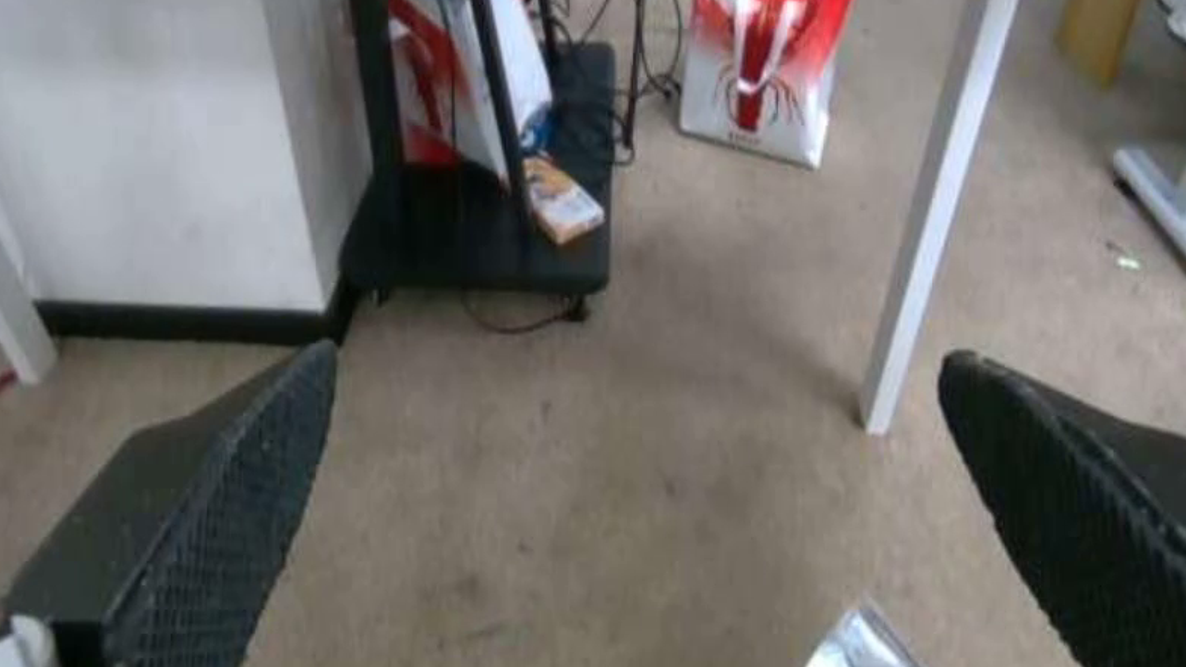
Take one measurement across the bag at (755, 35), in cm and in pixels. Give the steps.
Actual size ≈ 26.7 cm
Edges: (691, 23), (833, 51)
Size in pixels = √((833 − 691)² + (51 − 23)²) = 145 px
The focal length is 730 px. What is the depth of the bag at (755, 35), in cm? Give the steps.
Depth = focal length × actual size ÷ size in pixels = 730 × 26.7 ÷ 145 = 134.4 cm
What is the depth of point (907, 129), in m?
1.554
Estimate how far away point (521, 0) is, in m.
1.145
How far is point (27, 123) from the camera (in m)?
0.954
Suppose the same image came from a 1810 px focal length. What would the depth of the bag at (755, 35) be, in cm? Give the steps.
Depth = focal length × actual size ÷ size in pixels = 1810 × 26.7 ÷ 145 = 333.3 cm
